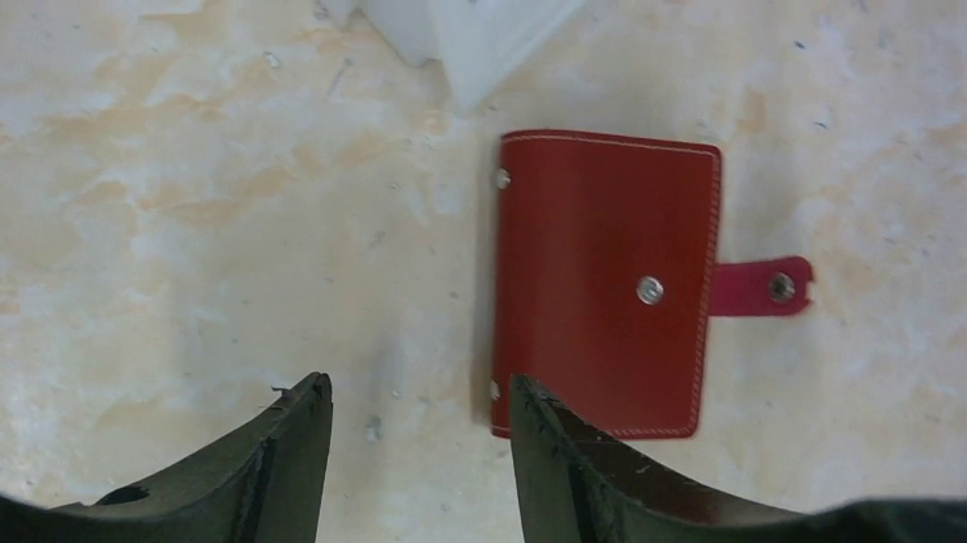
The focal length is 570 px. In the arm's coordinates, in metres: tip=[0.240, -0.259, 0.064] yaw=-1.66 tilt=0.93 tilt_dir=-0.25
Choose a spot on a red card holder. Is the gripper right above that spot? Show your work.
Red card holder: at (612, 285)
Going straight down, the gripper lands at: (387, 377)
Offset right in the image ~ 0.073 m
Offset up in the image ~ 0.032 m
Image right, in the arm's axes = (cos(yaw), sin(yaw)) = (cos(-1.66), sin(-1.66)) = (-0.089, -0.996)
Image up, in the arm's axes = (-sin(yaw), cos(yaw)) = (0.996, -0.089)
Move = offset right * image right + offset up * image up = 0.073 * (-0.089, -0.996) + 0.032 * (0.996, -0.089) = (0.025, -0.076) m
Goal = tip + move = (0.240, -0.259) + (0.025, -0.076) = (0.265, -0.335) m
Distance to move = sqrt(0.025**2 + (-0.076)**2) = 0.080 m
Lined up (within 0.02 m)? 0.080 >= 0.02, so no
